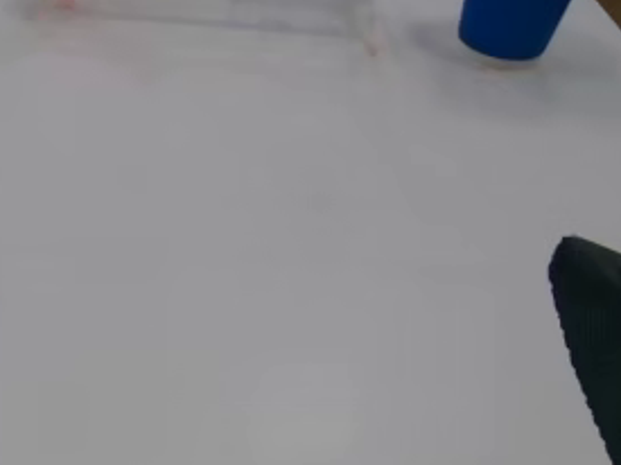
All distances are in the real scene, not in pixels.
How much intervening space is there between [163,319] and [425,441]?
11.4 centimetres

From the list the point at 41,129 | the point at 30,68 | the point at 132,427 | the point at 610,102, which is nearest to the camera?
the point at 132,427

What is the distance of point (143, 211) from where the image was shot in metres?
0.350

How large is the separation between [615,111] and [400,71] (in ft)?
0.442

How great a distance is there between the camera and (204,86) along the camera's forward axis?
17.56 inches

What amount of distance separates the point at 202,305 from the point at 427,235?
12.2cm

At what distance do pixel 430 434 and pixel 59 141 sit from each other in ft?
0.792

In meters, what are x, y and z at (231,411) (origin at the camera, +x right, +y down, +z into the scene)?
(-0.030, 0.067, 0.269)

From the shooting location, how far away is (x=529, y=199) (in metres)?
0.405

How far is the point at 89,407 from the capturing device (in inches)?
10.21

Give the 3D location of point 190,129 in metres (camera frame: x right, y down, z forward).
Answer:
(-0.067, -0.057, 0.408)

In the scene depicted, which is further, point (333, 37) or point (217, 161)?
point (333, 37)

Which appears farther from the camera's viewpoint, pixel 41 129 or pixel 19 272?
pixel 41 129

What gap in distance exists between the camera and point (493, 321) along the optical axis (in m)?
0.330

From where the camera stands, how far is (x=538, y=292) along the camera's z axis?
1.148 feet

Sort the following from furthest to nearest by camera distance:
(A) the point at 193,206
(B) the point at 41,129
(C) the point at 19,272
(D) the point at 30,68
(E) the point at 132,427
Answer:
(D) the point at 30,68
(B) the point at 41,129
(A) the point at 193,206
(C) the point at 19,272
(E) the point at 132,427

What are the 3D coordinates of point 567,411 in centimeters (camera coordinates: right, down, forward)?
(10.0, 7.1, 29.8)

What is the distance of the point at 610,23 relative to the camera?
0.594 meters

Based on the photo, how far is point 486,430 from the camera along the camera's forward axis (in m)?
0.284

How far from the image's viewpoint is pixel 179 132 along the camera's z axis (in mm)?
406

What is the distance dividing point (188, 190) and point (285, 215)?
0.050m

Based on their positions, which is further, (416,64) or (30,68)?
(416,64)

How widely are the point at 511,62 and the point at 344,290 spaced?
267mm
